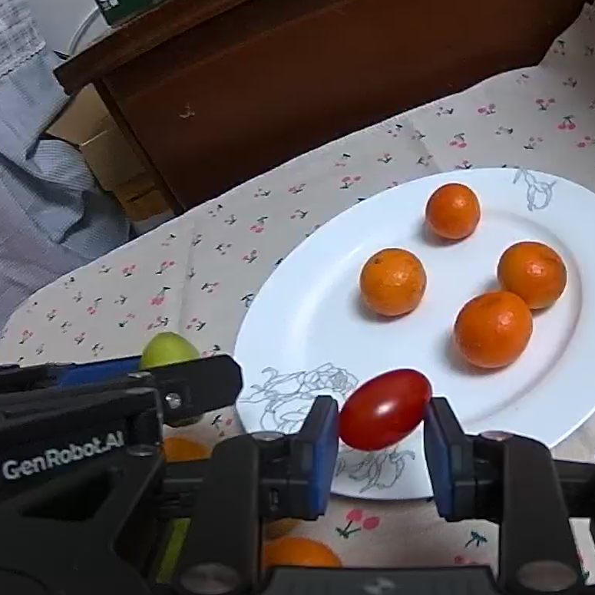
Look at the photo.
[request] Someone ordered these by distance from the lens, farthest first: the orange @ 494,322, then the red cherry tomato @ 383,409. Is that correct or wrong?
(A) wrong
(B) correct
[reply] (B) correct
[request] A person stands in front of the camera, facing it. Which of their hands, right or left, is nearer to the wooden headboard @ 387,7?
(A) left
(B) right
[reply] (A) left
[request] Shifting my gaze from the orange @ 494,322 to the red cherry tomato @ 383,409 in this shot, do my eyes move right or left?
(A) left
(B) right
[reply] (A) left
[request] Would the orange @ 494,322 be cut away before the middle if you cropped the photo bit by bit from its right side?
(A) no
(B) yes
[reply] (B) yes
